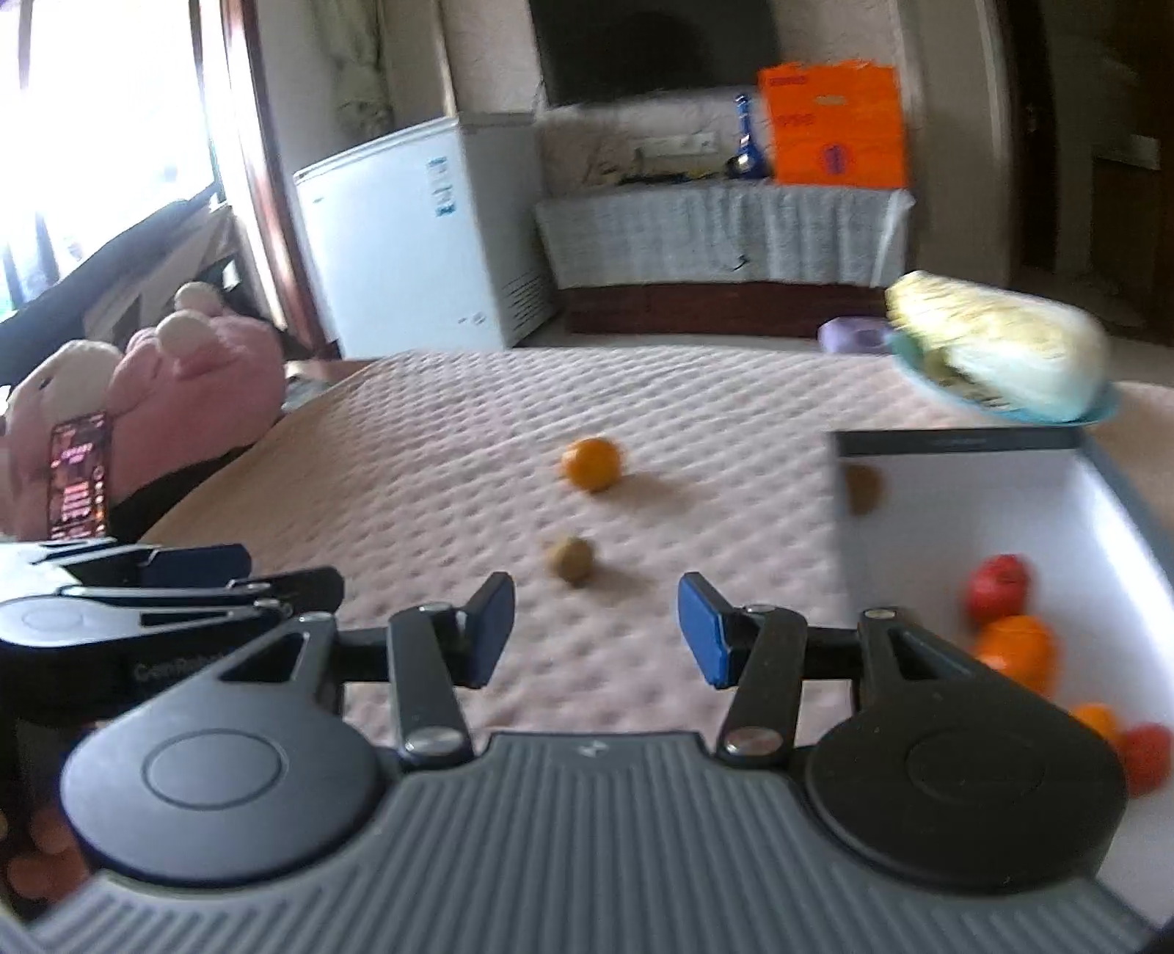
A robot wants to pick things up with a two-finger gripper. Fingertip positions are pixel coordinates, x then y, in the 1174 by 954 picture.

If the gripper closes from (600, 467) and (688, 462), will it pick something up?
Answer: No

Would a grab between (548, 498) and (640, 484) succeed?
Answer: No

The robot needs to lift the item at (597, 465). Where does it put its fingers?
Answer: [[557, 489], [634, 463]]

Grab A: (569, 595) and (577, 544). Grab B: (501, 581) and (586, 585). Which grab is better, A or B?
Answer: A

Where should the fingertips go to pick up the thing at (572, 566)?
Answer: [[541, 566], [606, 570]]

